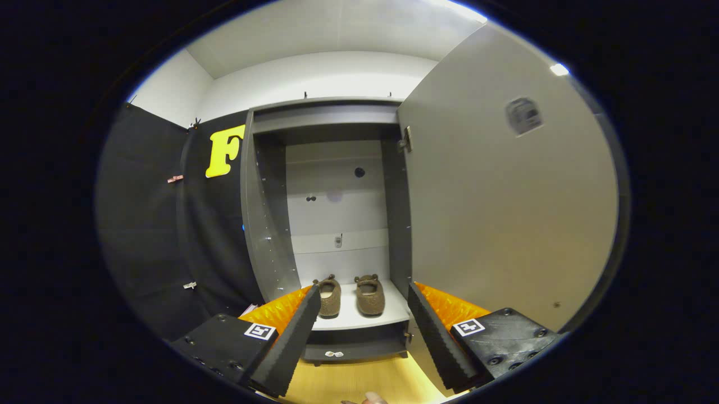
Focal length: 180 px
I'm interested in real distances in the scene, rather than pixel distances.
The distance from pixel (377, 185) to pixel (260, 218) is forty-two centimetres.
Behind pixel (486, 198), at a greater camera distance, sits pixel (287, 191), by forty-two centimetres.
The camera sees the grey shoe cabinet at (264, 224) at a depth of thirty-nine centimetres.
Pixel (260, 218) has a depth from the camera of thirty-seven centimetres.
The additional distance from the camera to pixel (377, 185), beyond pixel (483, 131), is forty-nine centimetres.
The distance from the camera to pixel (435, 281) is thirty-one centimetres.
